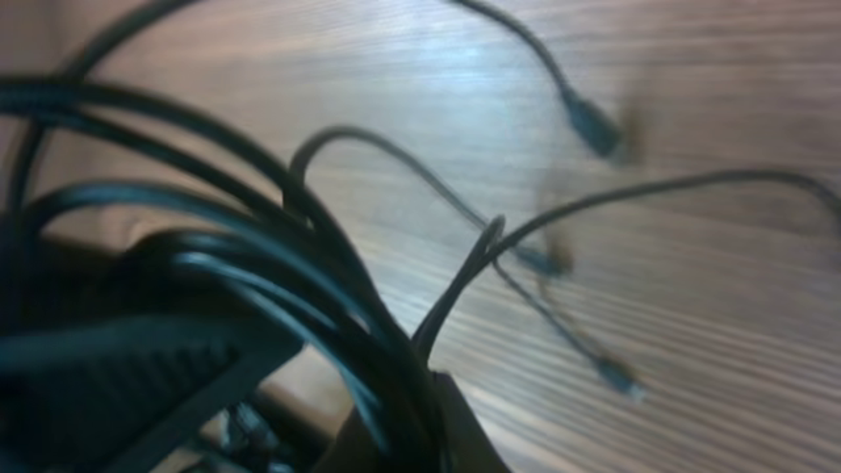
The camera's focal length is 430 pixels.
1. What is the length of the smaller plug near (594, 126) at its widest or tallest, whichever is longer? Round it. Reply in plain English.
Estimated 4 cm.
